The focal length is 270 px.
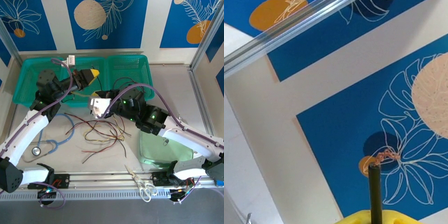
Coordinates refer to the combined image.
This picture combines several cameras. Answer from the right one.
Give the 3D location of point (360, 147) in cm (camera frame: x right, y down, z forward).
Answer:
(7.0, 9.9, 76.3)

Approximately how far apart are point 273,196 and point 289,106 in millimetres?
272

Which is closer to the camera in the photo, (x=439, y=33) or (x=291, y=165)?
(x=439, y=33)

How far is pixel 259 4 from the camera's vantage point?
70.6 cm

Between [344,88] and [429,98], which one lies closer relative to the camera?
[429,98]

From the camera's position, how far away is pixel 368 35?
0.773 m

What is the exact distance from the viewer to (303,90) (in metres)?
0.822

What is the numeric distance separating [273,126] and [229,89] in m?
0.186

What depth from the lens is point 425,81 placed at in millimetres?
721

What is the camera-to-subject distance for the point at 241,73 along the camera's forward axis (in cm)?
88.3

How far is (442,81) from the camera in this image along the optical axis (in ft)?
2.322

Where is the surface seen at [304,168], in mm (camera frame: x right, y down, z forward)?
(-90, 163, 808)

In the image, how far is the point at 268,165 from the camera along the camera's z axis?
841 millimetres

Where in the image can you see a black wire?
(374, 191)

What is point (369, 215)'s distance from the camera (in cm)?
8.5

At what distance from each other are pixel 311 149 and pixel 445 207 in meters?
0.404

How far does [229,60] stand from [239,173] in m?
0.359

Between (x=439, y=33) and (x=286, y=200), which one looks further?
(x=286, y=200)
